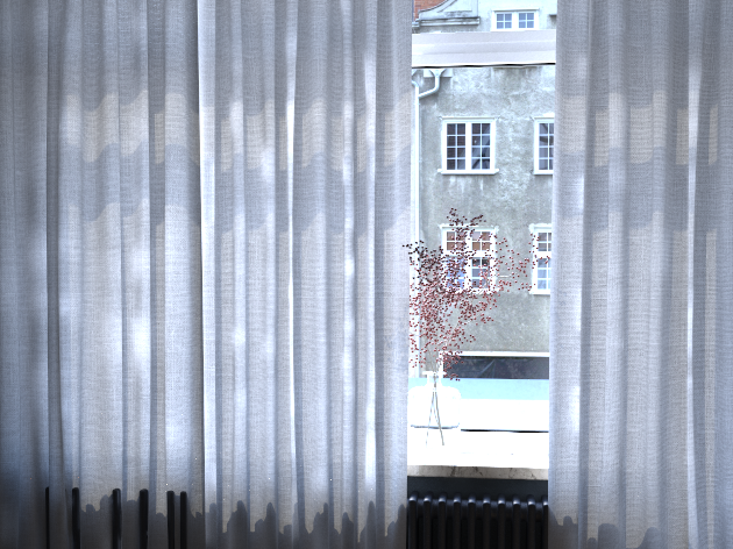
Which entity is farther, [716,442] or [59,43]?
[59,43]

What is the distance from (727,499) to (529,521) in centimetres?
58

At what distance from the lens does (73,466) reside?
3349 millimetres

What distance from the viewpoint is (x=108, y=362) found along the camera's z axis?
10.9ft

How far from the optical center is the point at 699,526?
303 centimetres

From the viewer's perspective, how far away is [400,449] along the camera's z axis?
3194 millimetres

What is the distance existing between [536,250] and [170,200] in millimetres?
1233

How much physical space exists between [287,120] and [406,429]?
103 centimetres

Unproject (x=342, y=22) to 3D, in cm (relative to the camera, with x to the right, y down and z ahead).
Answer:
(-7, -76, 320)

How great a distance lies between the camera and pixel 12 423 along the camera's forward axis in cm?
337

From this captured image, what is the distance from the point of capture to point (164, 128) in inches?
129

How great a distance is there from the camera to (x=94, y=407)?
329 cm

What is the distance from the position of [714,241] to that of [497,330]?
806mm

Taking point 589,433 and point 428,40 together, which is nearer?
point 589,433

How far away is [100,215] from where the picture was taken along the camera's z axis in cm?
331

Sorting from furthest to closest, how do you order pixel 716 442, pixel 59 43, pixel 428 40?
pixel 428 40 > pixel 59 43 > pixel 716 442

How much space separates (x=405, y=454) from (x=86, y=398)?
1043 mm

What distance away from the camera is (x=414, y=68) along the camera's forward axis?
11.7 ft

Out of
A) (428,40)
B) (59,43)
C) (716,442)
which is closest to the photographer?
(716,442)

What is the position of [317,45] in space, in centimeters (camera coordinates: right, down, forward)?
(-15, -70, 323)

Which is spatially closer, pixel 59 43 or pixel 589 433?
pixel 589 433

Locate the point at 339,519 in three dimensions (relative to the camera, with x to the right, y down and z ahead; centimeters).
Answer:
(-8, 76, 316)

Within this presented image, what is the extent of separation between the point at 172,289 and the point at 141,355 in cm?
24
